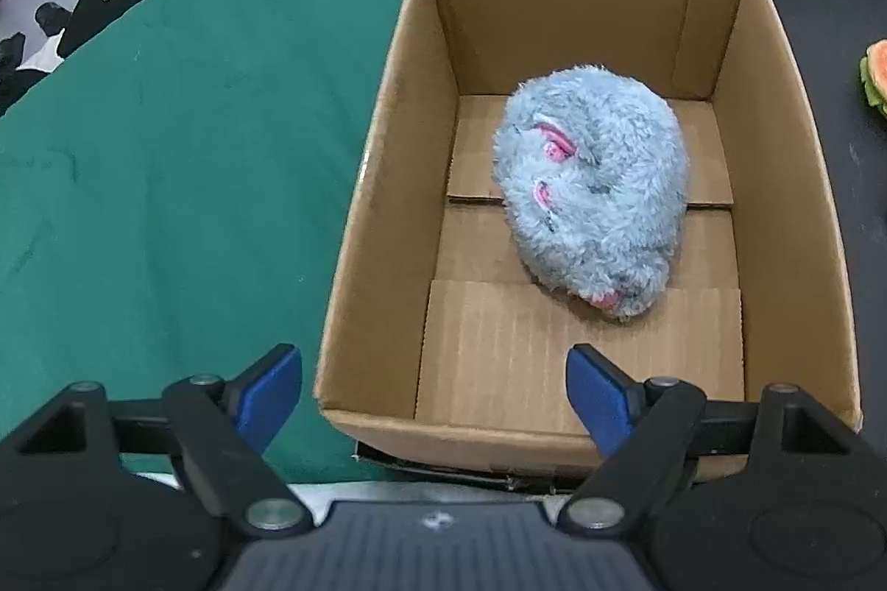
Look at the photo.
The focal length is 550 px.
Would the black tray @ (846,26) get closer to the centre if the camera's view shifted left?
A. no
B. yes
A. no
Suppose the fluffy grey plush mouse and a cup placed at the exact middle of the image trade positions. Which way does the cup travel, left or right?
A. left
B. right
B. right
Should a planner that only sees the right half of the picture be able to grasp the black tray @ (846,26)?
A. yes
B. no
A. yes
